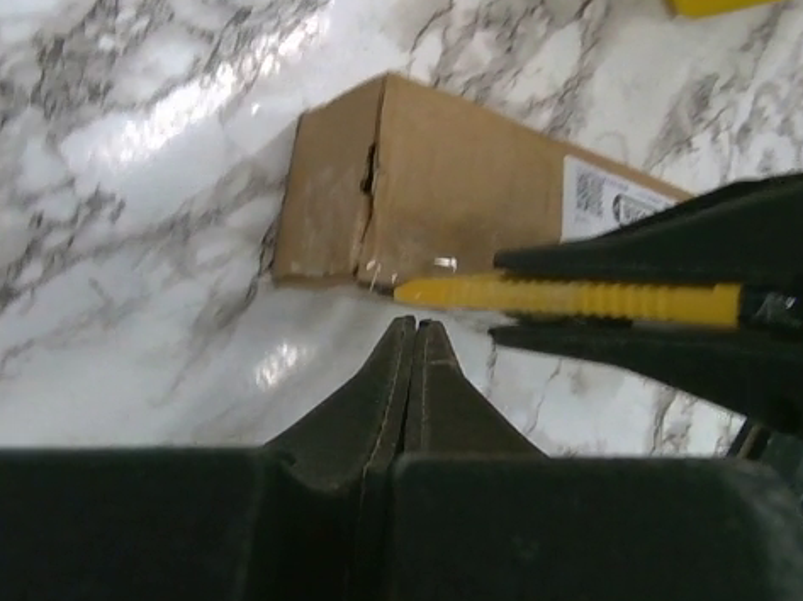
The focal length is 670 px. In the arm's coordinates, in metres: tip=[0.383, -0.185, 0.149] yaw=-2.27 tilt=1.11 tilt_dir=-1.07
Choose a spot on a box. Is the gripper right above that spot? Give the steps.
Box: pixel (413, 182)
Spot straight below the gripper: (226, 332)
Error right in the image ≈ 0.035 m
Error up in the image ≈ 0.049 m
Image right, in the arm's axes = (cos(yaw), sin(yaw)) = (cos(-2.27), sin(-2.27)) = (-0.644, -0.765)
Image up, in the arm's axes = (-sin(yaw), cos(yaw)) = (0.765, -0.644)
Move = error right × image right + error up × image up = 0.035 × (-0.644, -0.765) + 0.049 × (0.765, -0.644) = (0.015, -0.058) m
Goal = tip + move = (0.383, -0.185) + (0.015, -0.058) = (0.398, -0.243) m
Distance to move = √(0.015² + (-0.058)²) = 0.060 m
Lined up (within 0.02 m)? 0.060 ≥ 0.02, so no
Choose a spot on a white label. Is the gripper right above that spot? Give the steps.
White label: pixel (601, 201)
Spot straight below the gripper: (226, 332)
Error right in the image ≈ 0.127 m
Error up in the image ≈ 0.054 m
Image right, in the arm's axes = (cos(yaw), sin(yaw)) = (cos(-2.27), sin(-2.27)) = (-0.644, -0.765)
Image up, in the arm's axes = (-sin(yaw), cos(yaw)) = (0.765, -0.644)
Move = error right × image right + error up × image up = 0.127 × (-0.644, -0.765) + 0.054 × (0.765, -0.644) = (-0.040, -0.132) m
Goal = tip + move = (0.383, -0.185) + (-0.040, -0.132) = (0.343, -0.317) m
Distance to move = √((-0.040)² + (-0.132)²) = 0.138 m
Lined up (within 0.02 m)? 0.138 ≥ 0.02, so no
